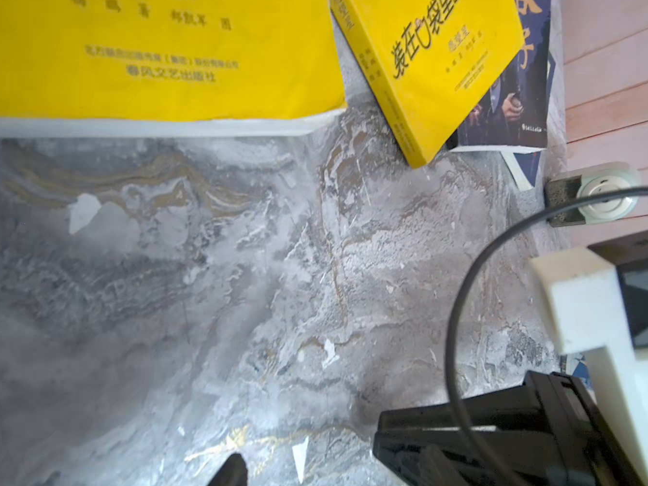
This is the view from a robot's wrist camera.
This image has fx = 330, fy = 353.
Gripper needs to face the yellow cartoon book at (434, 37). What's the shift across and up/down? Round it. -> right: 6 cm and up: 12 cm
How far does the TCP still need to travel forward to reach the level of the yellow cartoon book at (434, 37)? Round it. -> about 18 cm
